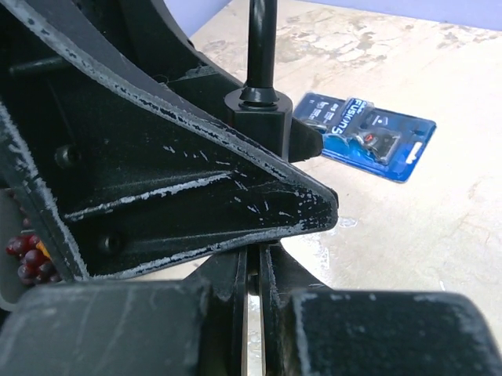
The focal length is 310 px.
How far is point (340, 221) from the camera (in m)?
0.37
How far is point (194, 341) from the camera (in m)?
0.03
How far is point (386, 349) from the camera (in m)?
0.03
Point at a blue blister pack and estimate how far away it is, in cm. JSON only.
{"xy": [379, 141], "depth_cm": 39.1}
